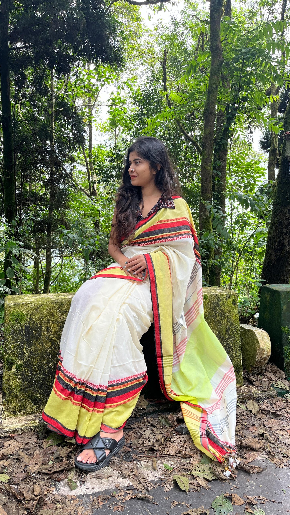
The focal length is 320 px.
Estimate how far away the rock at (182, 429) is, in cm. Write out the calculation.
Edges: (173, 429), (188, 429)
Real span ≈ 8.4 cm
Span in the image = 188 − 173 = 15 px
Depth = focal length × real span / span in the image = 320 × 8.4 / 15 = 179.2 cm
